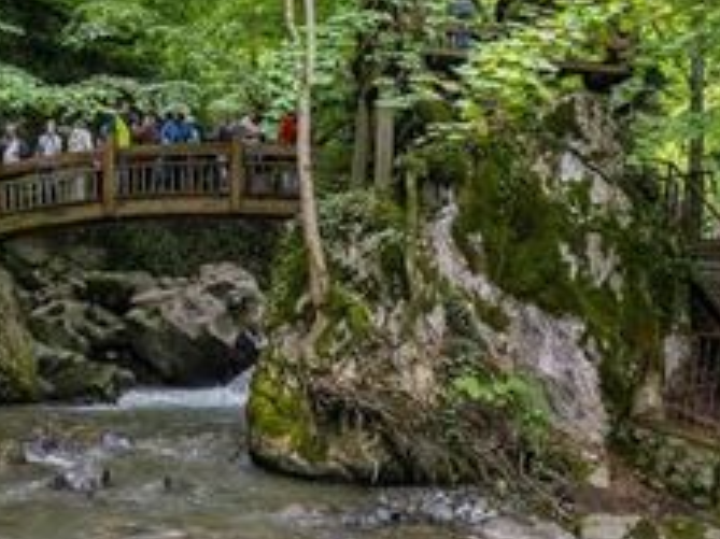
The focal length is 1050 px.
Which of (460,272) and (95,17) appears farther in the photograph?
(95,17)

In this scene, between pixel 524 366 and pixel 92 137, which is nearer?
pixel 524 366

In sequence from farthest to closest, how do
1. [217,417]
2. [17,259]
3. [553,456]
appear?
[17,259] → [217,417] → [553,456]

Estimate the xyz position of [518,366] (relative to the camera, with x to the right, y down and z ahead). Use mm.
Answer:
(1870, 1184, 12651)

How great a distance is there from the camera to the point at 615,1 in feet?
28.4

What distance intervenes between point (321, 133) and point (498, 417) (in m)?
9.11

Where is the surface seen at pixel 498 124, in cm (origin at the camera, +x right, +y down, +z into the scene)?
(166, -173, 1327)

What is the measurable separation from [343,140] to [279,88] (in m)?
5.53

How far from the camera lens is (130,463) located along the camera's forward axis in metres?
13.0

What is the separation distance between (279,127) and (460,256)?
700 cm

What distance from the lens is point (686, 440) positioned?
1206cm

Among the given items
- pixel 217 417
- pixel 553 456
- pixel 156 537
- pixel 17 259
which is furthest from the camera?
pixel 17 259

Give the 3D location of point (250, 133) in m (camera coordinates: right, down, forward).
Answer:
(-2.06, -2.45, 19.71)

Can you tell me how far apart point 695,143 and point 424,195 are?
12.9 feet

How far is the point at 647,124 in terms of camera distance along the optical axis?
46.7 ft

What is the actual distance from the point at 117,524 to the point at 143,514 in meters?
0.45

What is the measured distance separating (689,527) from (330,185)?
797 cm

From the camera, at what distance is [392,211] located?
13.8 metres

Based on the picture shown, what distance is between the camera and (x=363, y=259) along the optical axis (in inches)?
528

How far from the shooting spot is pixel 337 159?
19.3 m

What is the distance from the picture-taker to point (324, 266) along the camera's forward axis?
13.3m

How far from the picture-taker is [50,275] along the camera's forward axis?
20686 mm

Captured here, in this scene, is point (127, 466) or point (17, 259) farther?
point (17, 259)
